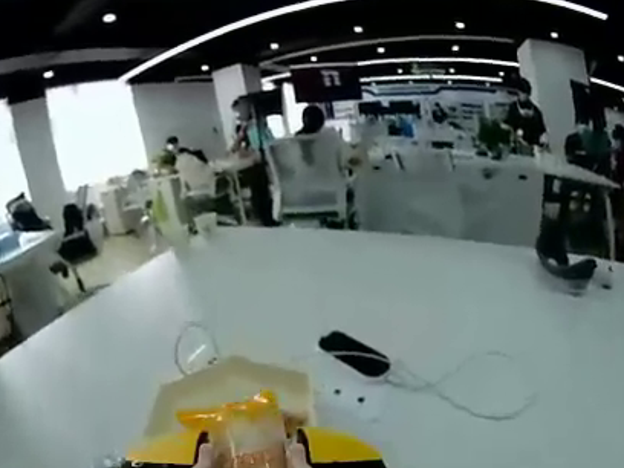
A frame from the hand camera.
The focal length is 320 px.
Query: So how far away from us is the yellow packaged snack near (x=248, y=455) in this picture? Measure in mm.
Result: 90 mm.
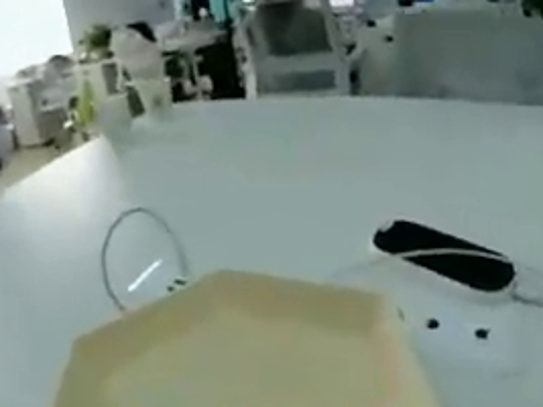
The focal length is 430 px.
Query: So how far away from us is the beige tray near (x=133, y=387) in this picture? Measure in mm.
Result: 238 mm.
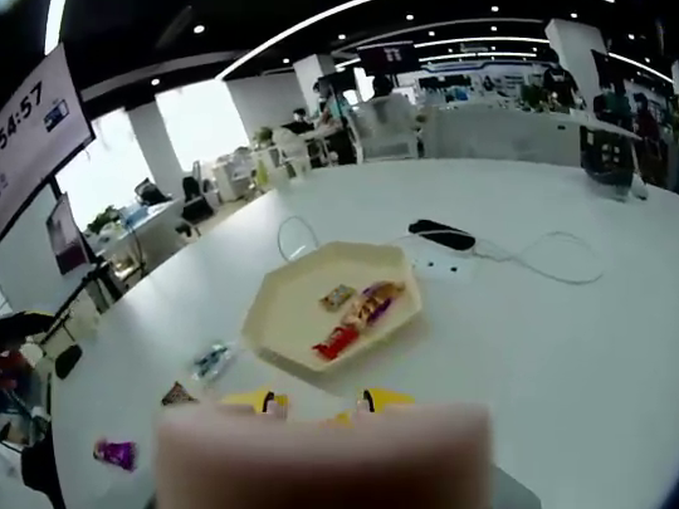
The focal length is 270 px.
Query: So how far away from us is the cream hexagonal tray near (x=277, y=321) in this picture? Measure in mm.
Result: 321 mm.
